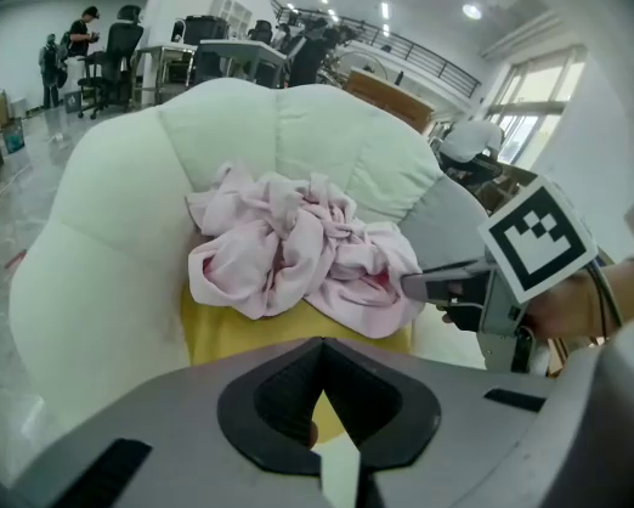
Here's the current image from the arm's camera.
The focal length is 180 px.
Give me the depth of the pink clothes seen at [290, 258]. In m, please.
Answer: about 0.202 m
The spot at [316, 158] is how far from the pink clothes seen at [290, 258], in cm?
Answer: about 25.4 cm
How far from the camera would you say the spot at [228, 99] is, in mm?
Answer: about 261 mm
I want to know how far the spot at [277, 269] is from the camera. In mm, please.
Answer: about 210 mm
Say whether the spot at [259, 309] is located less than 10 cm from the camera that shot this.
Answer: no
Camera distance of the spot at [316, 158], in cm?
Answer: about 35.3 cm
